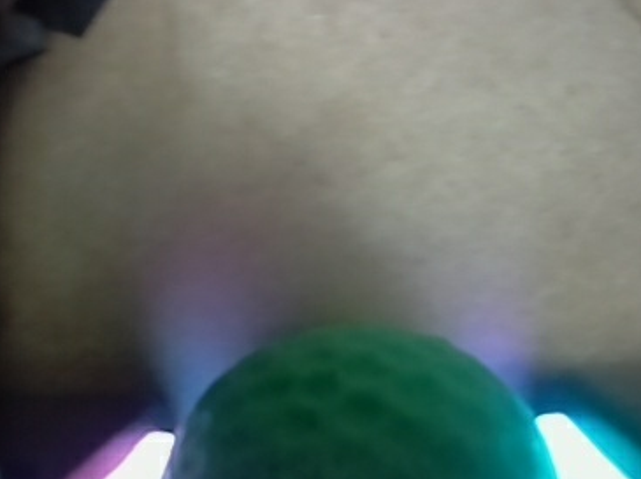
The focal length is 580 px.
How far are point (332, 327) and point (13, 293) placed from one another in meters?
0.033

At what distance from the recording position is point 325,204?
0.059 meters

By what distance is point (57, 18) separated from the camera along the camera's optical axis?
0.056 metres

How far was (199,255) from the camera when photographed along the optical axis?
5.9cm

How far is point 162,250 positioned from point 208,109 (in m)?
0.015

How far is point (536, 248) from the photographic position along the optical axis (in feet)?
0.197

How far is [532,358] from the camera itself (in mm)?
61

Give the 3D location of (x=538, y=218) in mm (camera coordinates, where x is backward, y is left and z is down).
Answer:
(-60, -23, -2)

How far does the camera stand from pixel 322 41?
57mm

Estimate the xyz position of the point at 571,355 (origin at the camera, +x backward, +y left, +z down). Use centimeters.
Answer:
(-6.1, -2.7, 1.2)

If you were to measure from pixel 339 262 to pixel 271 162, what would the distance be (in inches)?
0.49

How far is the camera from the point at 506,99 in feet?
0.192

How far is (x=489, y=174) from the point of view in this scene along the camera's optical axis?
0.194ft

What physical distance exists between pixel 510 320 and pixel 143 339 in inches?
1.52

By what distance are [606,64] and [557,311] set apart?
26 mm

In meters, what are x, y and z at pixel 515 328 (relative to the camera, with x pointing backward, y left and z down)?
(-0.061, -0.021, 0.010)

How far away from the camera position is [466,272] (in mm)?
60
